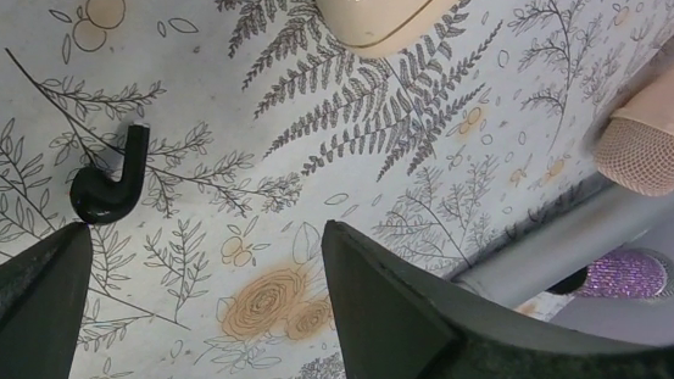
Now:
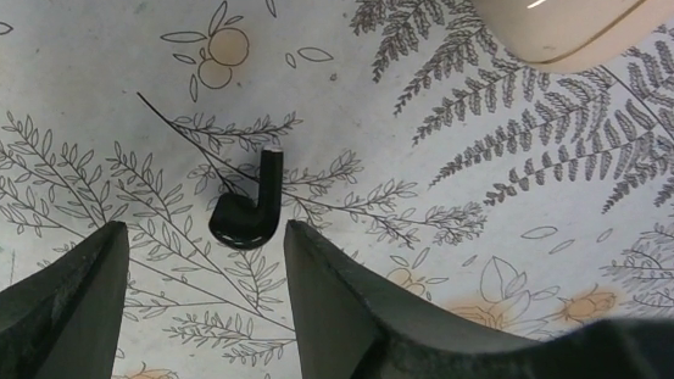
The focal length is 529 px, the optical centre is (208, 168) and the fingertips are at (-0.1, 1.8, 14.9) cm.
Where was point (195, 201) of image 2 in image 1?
[54, 173]
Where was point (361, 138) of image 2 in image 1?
[213, 110]
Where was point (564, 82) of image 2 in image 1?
[362, 70]
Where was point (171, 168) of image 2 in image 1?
[33, 136]
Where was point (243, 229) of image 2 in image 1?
[103, 204]
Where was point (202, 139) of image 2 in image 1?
[69, 105]
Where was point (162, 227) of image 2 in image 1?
[16, 202]
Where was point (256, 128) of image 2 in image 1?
[123, 96]
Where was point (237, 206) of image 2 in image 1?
[99, 179]
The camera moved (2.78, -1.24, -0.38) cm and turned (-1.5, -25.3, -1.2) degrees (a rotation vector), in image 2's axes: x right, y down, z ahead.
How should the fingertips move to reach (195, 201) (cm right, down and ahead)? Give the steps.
Match in image 1: (54, 173)
Lens distortion: small
Without the rotation = (54, 173) rotated by (1.5, 25.3, 1.2) degrees = (293, 158)
Disparity in x = 293 - 195 = 98 px
Pixels from centre = 293 - 208 = 85 px
Depth = (focal length * move right - pixels from centre * move ahead) / disparity = (529 * 2.78 - 85 * (-0.38)) / 98 = (1470.62 - (-32.3)) / 98 = 1502.92 / 98 = 15.3 cm
Right of the camera = (x - centre x) * depth / focal length = (195 - 208) * 15.3 / 529 = -0.4 cm
Down from the camera = (y - centre y) * depth / focal length = (201 - 168) * 15.3 / 529 = 1.0 cm
From the fingertips = (right, down, depth) - fingertips = (-0.4, 1.0, 15.3) - (-0.1, 1.8, 14.9) = (-0.3, -0.8, 0.4) cm
If I closed now, would that point be between the fingertips? maybe
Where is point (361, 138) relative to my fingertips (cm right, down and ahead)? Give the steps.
Match in image 1: (213, 110)
Lens distortion: small
Without the rotation = (213, 110) rotated by (1.5, 25.3, 1.2) degrees = (466, 91)
Disparity in x = 466 - 361 = 105 px
Pixels from centre = 466 - 208 = 258 px
Depth = (focal length * move right - pixels from centre * move ahead) / disparity = (529 * 2.78 - 258 * (-0.38)) / 105 = (1470.62 - (-98.04)) / 105 = 1568.66 / 105 = 14.9 cm
Right of the camera = (x - centre x) * depth / focal length = (361 - 208) * 14.9 / 529 = 4.3 cm
Down from the camera = (y - centre y) * depth / focal length = (138 - 168) * 14.9 / 529 = -0.8 cm
From the fingertips = (right, down, depth) - fingertips = (4.3, -0.8, 14.9) - (-0.1, 1.8, 14.9) = (4.4, -2.6, 0.0) cm
If I closed now, would that point be between the fingertips? no
